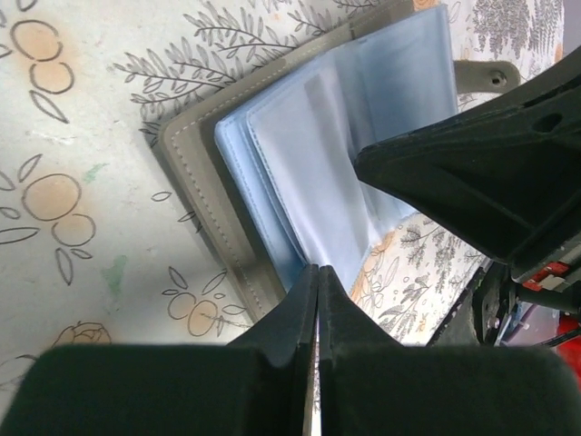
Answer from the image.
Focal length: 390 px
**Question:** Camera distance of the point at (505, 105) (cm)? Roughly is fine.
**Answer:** 14

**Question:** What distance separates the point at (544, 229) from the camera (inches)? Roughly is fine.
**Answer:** 6

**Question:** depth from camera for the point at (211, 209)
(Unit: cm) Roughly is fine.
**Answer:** 13

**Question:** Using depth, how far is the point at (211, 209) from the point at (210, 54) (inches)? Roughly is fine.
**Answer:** 2

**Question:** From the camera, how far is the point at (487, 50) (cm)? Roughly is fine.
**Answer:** 29

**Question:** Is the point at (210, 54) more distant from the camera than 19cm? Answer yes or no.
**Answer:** no

